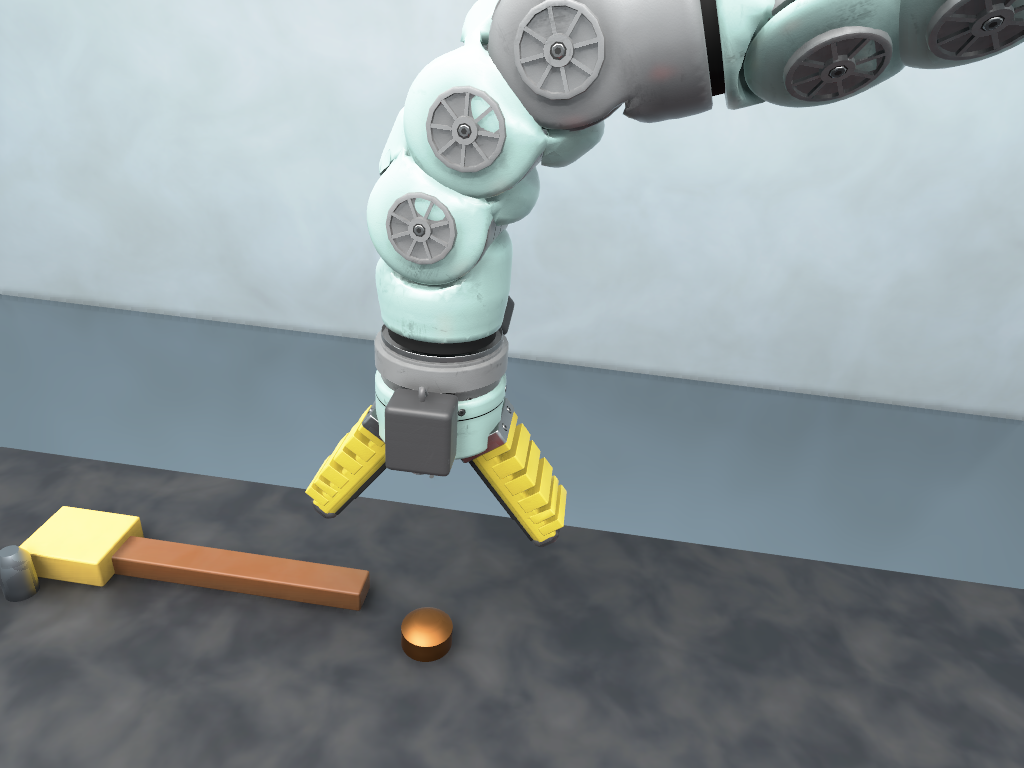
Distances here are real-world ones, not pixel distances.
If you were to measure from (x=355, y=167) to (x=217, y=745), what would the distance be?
8.050 feet

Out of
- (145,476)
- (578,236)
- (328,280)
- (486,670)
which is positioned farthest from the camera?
(328,280)

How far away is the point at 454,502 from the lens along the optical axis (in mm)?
2081

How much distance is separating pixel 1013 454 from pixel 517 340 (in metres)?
1.837

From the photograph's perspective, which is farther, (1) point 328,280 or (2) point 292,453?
(1) point 328,280

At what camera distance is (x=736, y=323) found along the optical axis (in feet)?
8.985

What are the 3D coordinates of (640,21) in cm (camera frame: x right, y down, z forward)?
(4.6, -13.0, 25.7)

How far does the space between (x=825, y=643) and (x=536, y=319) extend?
2338 mm

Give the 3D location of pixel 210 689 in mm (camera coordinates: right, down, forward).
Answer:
(-196, 198, 467)

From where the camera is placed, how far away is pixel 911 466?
2.435 metres

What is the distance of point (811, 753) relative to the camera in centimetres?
46.0

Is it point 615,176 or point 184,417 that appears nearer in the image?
point 184,417

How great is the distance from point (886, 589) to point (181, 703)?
540mm

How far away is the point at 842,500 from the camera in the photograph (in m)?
2.234

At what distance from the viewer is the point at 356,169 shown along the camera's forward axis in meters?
2.638

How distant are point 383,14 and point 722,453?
184.4cm

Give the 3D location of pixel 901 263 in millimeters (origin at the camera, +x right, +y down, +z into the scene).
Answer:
(1384, -428, 2558)

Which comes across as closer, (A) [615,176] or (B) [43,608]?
(B) [43,608]

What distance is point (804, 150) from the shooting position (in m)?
2.422

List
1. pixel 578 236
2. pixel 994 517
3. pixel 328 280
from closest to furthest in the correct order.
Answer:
pixel 994 517 < pixel 578 236 < pixel 328 280

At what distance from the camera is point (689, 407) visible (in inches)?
105.27

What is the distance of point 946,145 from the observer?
2.362m

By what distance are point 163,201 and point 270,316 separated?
584 millimetres
